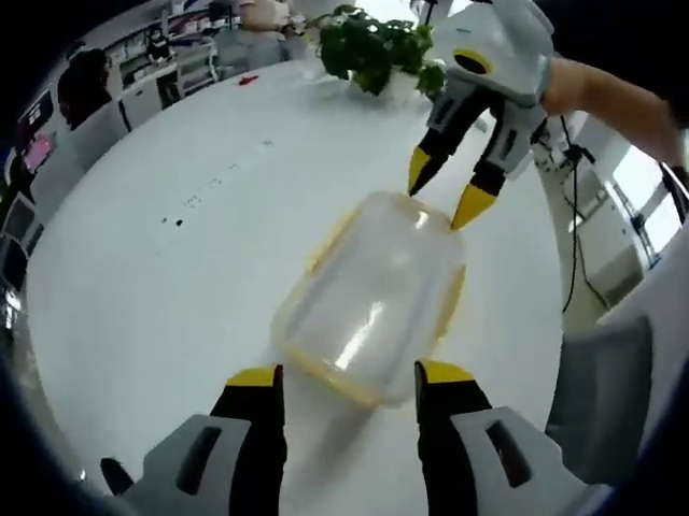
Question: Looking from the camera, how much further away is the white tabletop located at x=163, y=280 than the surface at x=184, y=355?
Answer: About 33 mm.

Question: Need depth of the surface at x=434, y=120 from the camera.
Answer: Estimated at 169 mm.

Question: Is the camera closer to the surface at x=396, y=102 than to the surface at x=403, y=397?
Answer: no

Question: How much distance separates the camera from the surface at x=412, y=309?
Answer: Roughly 233 mm.

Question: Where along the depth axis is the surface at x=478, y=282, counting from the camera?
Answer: Maybe 263 mm.

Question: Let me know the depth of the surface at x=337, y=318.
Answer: I'd say 217 mm.

